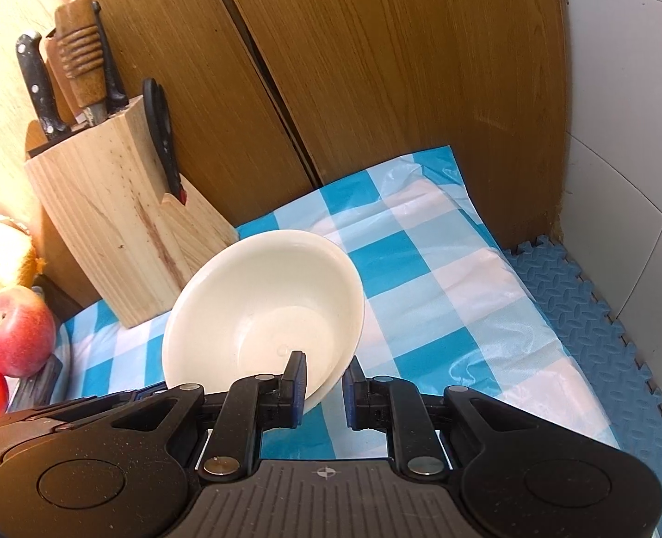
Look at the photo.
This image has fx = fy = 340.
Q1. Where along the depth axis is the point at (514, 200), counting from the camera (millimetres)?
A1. 461 mm

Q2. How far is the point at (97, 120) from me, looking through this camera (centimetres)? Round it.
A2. 20 cm

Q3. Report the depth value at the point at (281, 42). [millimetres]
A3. 257 mm

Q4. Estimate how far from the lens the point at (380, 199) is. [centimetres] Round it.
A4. 34 cm

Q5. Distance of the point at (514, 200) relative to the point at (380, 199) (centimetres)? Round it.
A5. 26 cm

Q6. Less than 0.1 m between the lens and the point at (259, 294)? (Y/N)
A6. N

